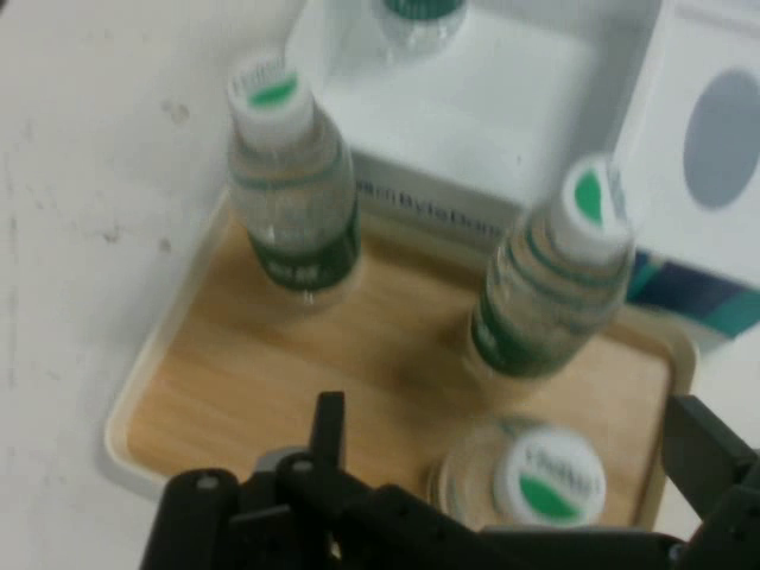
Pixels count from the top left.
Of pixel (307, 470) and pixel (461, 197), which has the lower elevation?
pixel (461, 197)
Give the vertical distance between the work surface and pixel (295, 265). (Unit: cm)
7.5
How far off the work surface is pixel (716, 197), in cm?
7.0
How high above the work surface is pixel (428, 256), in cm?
0.0
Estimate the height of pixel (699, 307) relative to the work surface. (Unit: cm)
2.5
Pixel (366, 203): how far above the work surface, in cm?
1.7
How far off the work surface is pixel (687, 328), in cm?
0.0
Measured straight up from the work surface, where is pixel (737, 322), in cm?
2.3
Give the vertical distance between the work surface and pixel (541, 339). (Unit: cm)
10.1
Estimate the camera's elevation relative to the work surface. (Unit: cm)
42.4
